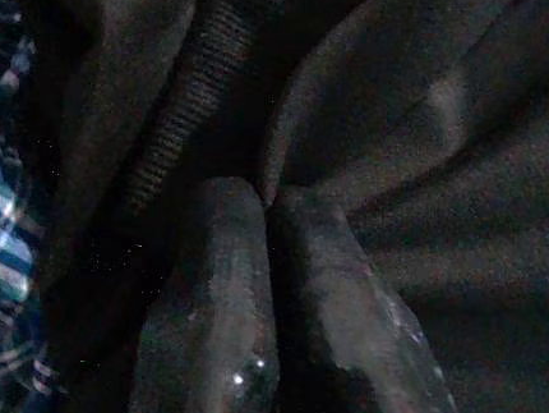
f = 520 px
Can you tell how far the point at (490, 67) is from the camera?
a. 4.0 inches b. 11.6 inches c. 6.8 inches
a
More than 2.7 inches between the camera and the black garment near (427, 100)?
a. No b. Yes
b
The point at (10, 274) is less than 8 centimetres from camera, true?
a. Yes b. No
b
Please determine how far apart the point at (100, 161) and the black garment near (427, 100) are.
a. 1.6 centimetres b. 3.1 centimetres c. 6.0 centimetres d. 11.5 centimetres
c
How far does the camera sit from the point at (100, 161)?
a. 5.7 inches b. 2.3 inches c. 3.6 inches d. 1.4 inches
c
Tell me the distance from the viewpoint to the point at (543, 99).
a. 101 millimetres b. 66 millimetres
a
